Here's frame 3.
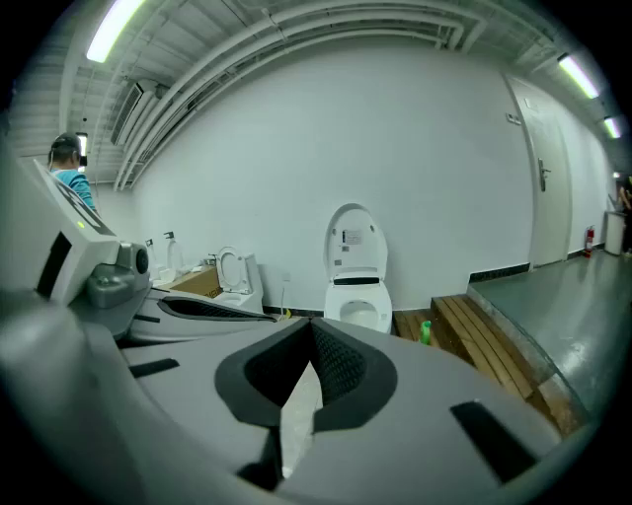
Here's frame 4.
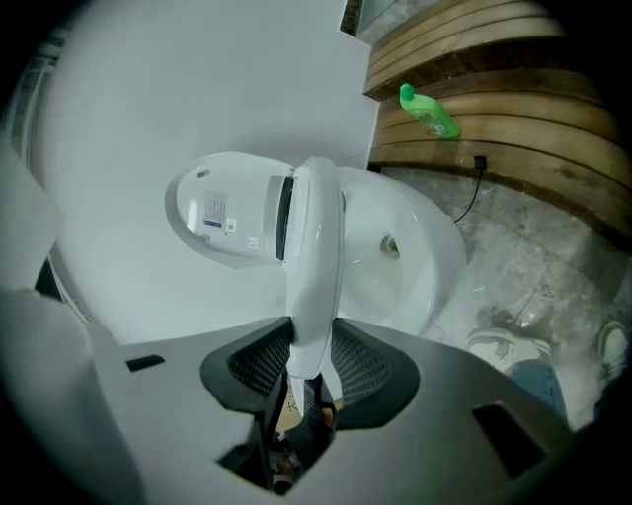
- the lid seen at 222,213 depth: 0.5 m
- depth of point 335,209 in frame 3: 1.1 m
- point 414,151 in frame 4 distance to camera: 0.4 m
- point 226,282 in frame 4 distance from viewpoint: 0.8 m
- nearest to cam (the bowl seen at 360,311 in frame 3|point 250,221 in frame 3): The bowl seen at 360,311 in frame 3
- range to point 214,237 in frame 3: 1.5 m
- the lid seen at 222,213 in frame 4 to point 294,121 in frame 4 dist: 0.5 m
